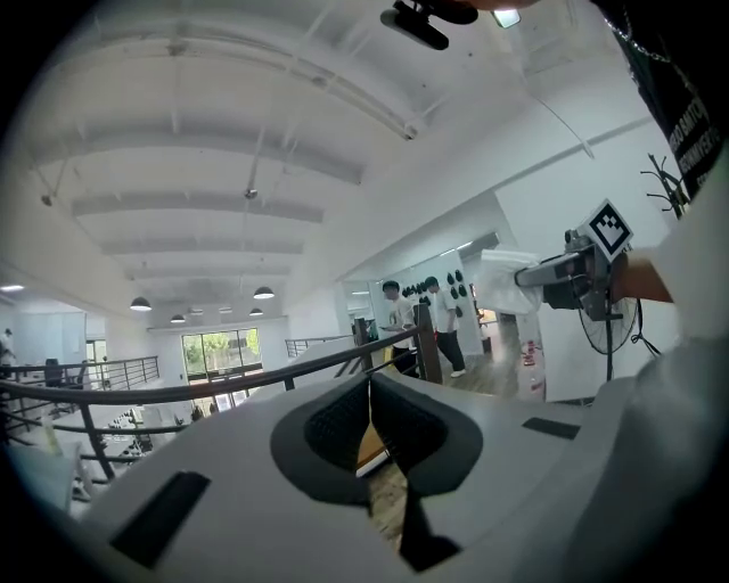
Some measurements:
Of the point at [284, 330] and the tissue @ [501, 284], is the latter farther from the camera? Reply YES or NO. NO.
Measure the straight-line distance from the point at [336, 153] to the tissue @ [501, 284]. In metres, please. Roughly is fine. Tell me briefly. Roughly 2.9 m in a straight line.
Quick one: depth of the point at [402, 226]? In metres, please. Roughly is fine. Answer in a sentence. Its depth is about 2.1 m.
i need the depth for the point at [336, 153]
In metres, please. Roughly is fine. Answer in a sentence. I'd say 2.2 m.
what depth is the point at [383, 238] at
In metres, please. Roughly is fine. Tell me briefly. About 2.4 m from the camera.
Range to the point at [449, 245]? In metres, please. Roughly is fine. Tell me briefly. About 3.2 m from the camera.
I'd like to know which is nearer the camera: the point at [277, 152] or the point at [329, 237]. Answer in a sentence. The point at [277, 152] is closest.
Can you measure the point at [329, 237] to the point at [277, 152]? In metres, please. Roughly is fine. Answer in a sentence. I get 2.0 m.
